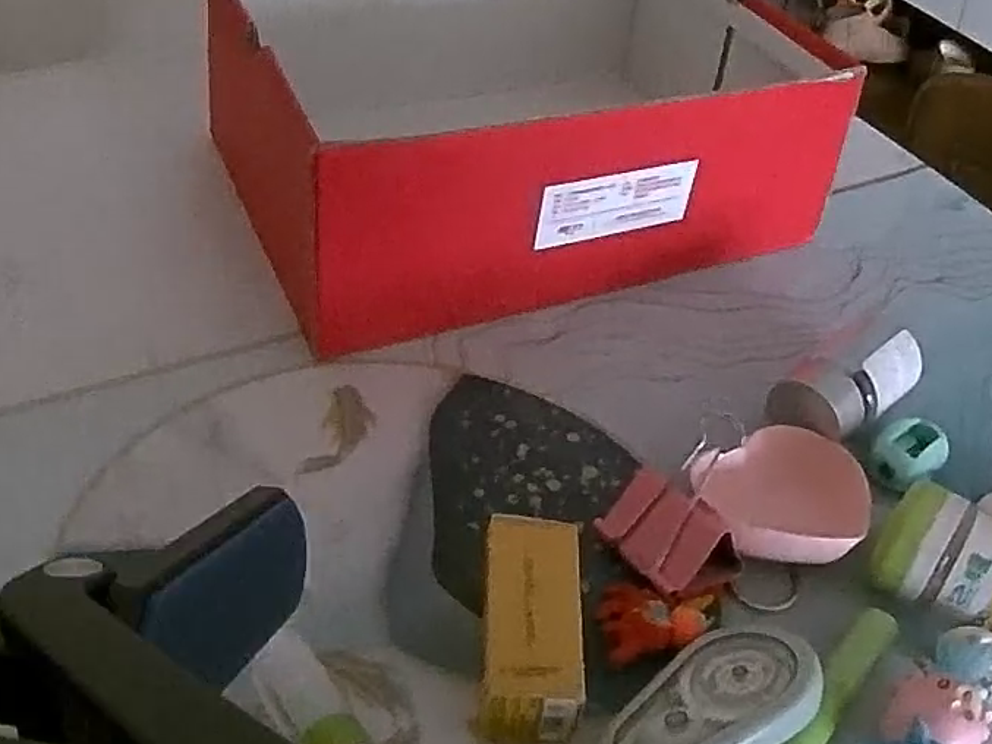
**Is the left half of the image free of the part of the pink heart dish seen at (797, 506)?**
yes

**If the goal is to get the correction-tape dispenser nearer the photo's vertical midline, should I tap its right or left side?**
right

